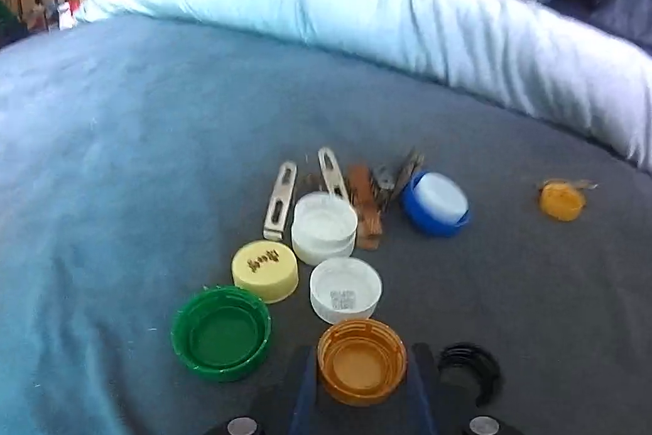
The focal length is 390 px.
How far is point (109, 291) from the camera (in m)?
0.154
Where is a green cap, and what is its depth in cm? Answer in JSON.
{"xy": [220, 342], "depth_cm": 14.1}
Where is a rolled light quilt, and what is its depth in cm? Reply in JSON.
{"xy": [485, 40], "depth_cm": 30.1}
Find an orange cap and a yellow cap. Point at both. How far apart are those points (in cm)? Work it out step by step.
Orange cap: pixel (360, 370), depth ≈ 11.9 cm
Yellow cap: pixel (264, 271), depth ≈ 16.0 cm
Difference across the image ≈ 5.0 cm
Depth difference = 16.0 - 11.9 = 4.1 cm
Total distance = √(difference across the image² + depth difference²) = √(5.0² + 4.1²) = 6.5 cm
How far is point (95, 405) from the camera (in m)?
0.116
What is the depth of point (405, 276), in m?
0.176
